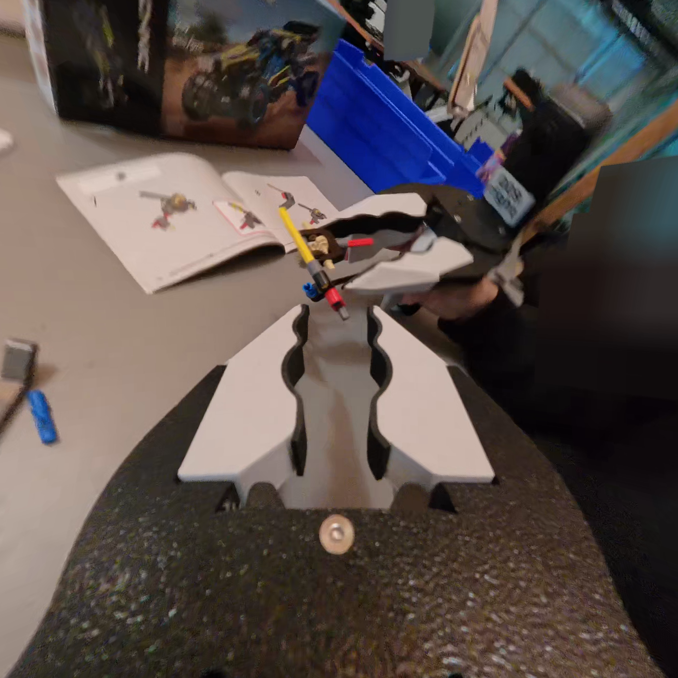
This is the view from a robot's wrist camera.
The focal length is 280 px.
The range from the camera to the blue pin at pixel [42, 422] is 4.9 inches.
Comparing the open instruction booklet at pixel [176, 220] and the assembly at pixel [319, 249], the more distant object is the open instruction booklet.
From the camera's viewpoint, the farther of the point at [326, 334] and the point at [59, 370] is the point at [326, 334].
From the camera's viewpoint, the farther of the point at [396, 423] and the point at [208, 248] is the point at [208, 248].
